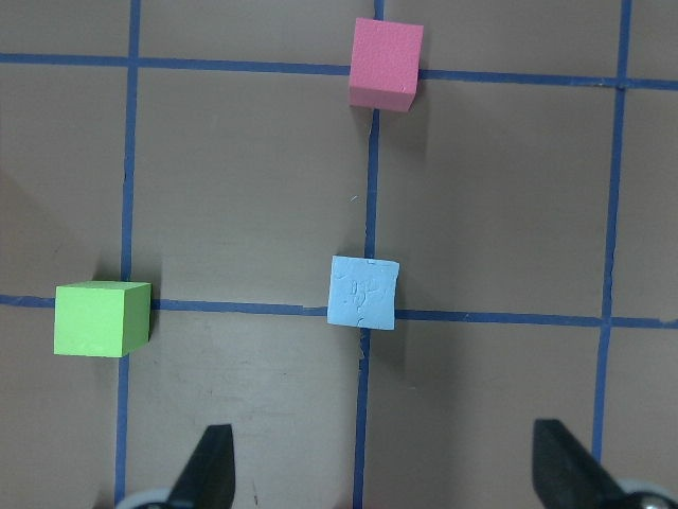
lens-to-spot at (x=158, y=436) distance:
49.0 cm.
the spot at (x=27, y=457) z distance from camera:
49.0 cm.
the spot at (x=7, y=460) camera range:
49.0 cm.
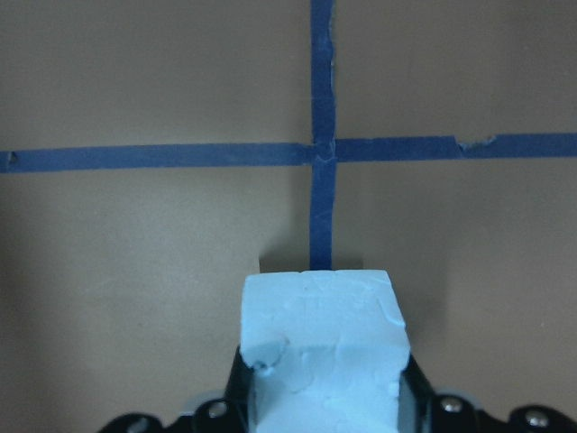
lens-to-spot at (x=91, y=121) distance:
17.9 cm.
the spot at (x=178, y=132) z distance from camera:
17.8 cm.
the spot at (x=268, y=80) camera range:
17.0 cm.
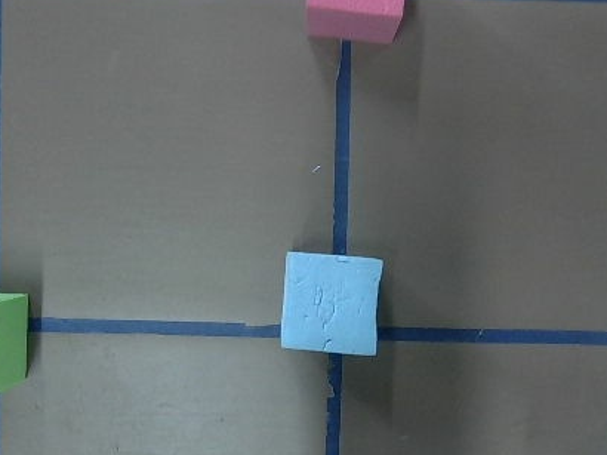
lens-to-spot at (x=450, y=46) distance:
47.6 cm.
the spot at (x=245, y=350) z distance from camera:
47.4 cm.
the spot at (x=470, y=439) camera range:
47.5 cm.
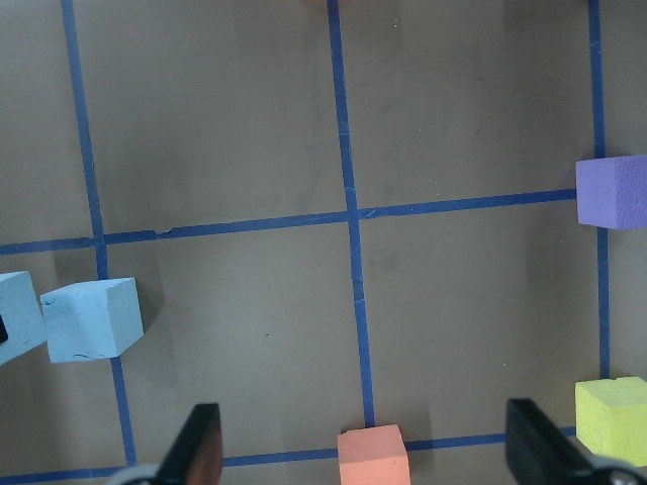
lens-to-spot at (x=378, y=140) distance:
43.7 cm.
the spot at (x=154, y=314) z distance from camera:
45.7 cm.
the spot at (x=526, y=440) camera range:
13.0 cm.
